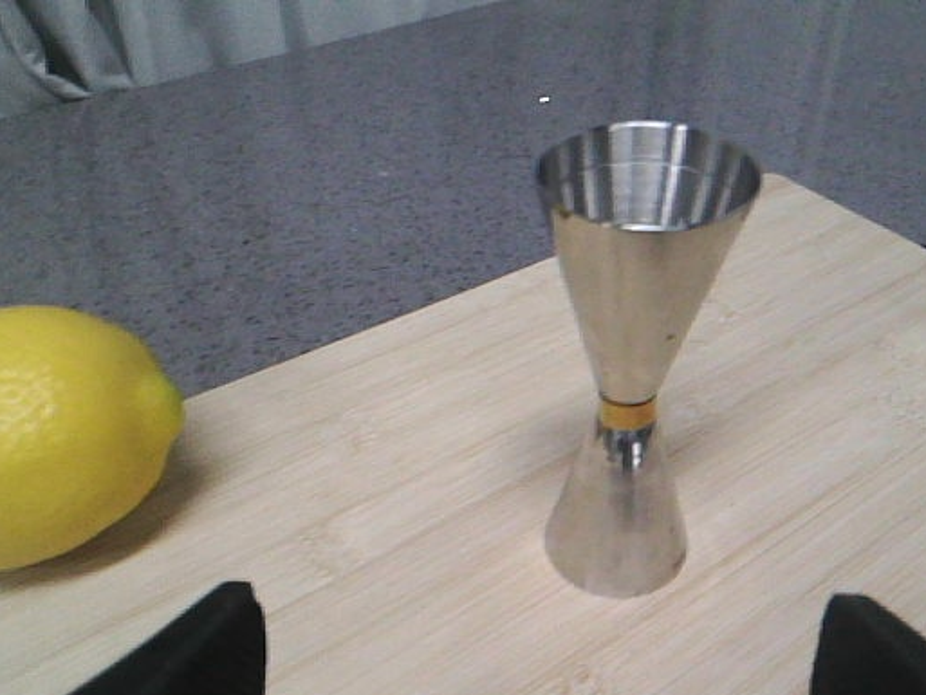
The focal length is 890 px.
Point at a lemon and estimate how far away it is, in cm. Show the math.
Pixel: (73, 407)
Edge pixels: (75, 311), (75, 546)
Span in pixels = 546 − 311 = 235 px
Actual span ≈ 6.1 cm
Distance = focal length × actual span / span in pixels = 890 × 6.1 / 235 = 23.1 cm
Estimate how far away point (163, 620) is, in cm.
23.4
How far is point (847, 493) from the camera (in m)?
0.276
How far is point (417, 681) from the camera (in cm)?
22.3
